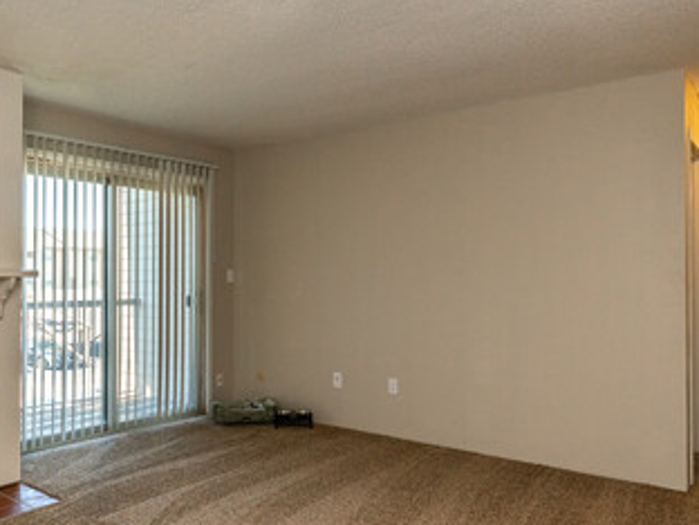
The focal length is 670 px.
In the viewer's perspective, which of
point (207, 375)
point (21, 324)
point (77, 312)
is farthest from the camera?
point (207, 375)

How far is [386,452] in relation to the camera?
449 cm

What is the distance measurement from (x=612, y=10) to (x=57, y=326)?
12.0 ft

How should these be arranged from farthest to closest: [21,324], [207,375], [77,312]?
[207,375]
[77,312]
[21,324]

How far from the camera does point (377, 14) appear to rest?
9.69 ft

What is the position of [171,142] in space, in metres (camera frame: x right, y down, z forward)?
(-1.44, -0.95, 5.20)

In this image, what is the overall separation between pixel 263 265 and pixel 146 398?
1.47 m

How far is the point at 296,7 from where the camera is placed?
2.84 meters

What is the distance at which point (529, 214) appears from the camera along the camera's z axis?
441cm

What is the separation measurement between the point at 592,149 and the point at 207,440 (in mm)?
3149

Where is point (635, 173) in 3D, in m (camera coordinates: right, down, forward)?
(1.60, -0.50, 4.05)

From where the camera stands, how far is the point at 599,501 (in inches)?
143

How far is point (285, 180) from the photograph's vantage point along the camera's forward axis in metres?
5.51

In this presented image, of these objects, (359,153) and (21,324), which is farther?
(359,153)

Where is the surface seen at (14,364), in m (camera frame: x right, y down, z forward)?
(-1.91, 0.58, 3.57)

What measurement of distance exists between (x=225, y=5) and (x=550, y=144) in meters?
2.36

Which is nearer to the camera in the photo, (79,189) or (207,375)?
(79,189)

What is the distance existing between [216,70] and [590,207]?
7.71 ft

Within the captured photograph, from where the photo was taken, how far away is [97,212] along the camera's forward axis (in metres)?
4.59

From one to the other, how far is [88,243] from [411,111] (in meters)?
2.41

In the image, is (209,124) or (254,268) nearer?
(209,124)

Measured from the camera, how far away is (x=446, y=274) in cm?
471

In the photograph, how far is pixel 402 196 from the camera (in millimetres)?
4912
